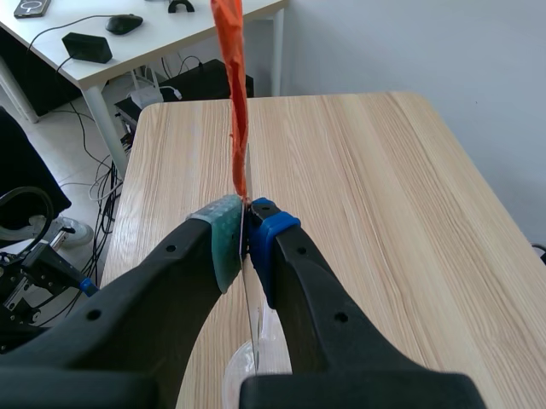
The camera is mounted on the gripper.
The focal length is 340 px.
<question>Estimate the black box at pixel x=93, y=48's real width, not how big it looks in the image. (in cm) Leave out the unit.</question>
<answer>5.6</answer>
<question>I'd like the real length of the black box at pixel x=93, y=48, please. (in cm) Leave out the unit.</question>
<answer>11.0</answer>
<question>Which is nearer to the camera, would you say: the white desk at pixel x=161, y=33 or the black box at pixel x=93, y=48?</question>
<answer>black box</answer>
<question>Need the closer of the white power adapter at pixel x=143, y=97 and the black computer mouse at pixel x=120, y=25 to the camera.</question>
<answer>black computer mouse</answer>
